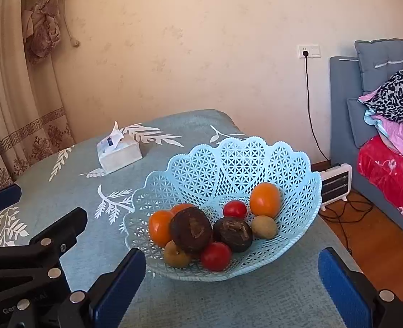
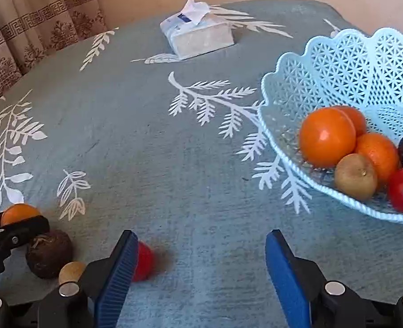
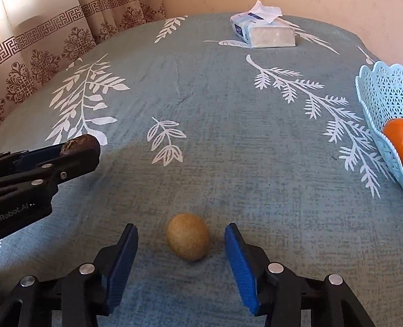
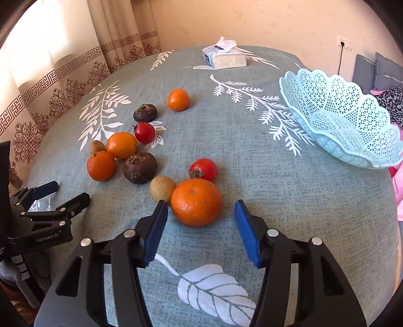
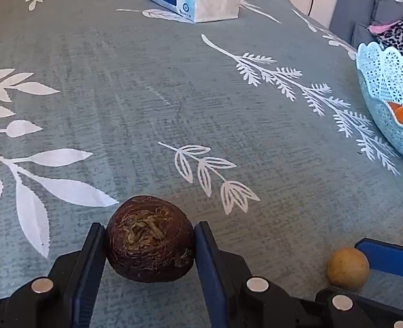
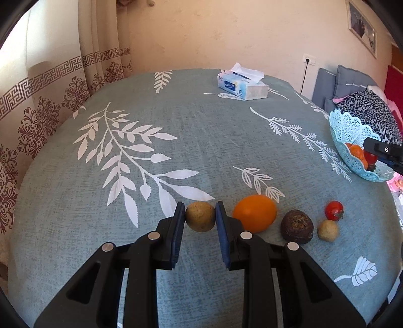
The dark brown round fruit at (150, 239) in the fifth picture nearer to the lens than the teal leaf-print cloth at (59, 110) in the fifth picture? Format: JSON {"value": true}
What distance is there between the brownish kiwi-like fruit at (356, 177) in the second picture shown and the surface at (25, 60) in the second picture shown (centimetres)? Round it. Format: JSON {"value_cm": 85}
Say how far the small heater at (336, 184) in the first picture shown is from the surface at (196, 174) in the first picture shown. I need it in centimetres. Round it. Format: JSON {"value_cm": 119}
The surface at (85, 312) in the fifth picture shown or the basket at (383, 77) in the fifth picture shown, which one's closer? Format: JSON {"value": "surface at (85, 312) in the fifth picture shown"}
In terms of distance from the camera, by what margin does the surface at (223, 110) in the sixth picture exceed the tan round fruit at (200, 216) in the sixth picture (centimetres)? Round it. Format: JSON {"value_cm": 20}
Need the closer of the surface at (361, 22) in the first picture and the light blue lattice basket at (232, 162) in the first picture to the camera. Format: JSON {"value": "light blue lattice basket at (232, 162) in the first picture"}
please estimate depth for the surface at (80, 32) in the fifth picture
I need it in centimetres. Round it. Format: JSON {"value_cm": 29}
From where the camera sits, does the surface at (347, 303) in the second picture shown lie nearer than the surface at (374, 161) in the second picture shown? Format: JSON {"value": true}
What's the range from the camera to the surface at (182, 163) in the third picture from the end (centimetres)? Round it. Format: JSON {"value_cm": 17}
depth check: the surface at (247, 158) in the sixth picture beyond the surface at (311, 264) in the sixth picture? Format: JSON {"value": true}
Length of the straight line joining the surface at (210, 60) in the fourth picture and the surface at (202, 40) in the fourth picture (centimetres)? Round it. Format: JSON {"value_cm": 83}
